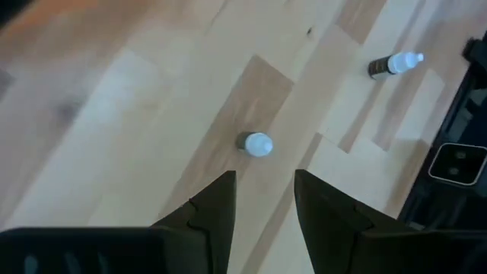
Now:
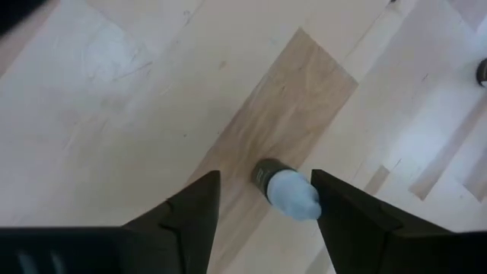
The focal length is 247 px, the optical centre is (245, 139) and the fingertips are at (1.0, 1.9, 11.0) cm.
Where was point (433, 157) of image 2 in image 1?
[350, 124]
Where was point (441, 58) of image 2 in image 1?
[344, 64]
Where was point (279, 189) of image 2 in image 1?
[251, 142]
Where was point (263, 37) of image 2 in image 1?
[233, 61]
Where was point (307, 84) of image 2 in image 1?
[263, 86]
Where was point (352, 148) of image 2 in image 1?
[296, 123]
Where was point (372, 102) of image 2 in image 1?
[305, 94]
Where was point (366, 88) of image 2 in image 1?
[301, 86]
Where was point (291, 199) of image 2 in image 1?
[259, 145]
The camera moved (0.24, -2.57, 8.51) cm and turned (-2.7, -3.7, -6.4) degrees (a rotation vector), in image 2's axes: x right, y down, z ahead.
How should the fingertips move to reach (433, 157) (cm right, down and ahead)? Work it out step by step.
Match in image 1: (350, 124)
Lens distortion: small
Without the rotation = (350, 124) rotated by (2.7, 3.7, 6.4) degrees = (371, 125)
Disparity in x = 371 - 433 = -62 px
Pixels from centre = 371 - 245 = 126 px
Depth = (focal length * move right - pixels from centre * move ahead) / disparity = (247 * 0.24 - 126 * 8.51) / (-62) = (59.28 - 1072.26) / (-62) = -1012.98 / (-62) = 16.3 cm
Right of the camera ≈ 12.6 cm
Down from the camera ≈ 1.2 cm
Offset = (right, down, depth) - fingertips = (12.6, 1.2, 16.3) - (1.0, 1.9, 11.0) = (11.6, -0.7, 5.3) cm
Between the fingers? no
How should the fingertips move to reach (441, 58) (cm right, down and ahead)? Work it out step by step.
Match in image 1: (344, 64)
Lens distortion: small
Without the rotation = (344, 64) rotated by (2.7, 3.7, 6.4) degrees = (374, 62)
Disparity in x = 374 - 441 = -67 px
Pixels from centre = 374 - 245 = 129 px
Depth = (focal length * move right - pixels from centre * move ahead) / disparity = (247 * 0.24 - 129 * 8.51) / (-67) = (59.28 - 1097.79) / (-67) = -1038.51 / (-67) = 15.5 cm
Right of the camera ≈ 12.5 cm
Down from the camera ≈ -5.1 cm
Offset = (right, down, depth) - fingertips = (12.5, -5.1, 15.5) - (1.0, 1.9, 11.0) = (11.5, -7.0, 4.5) cm
Between the fingers? no
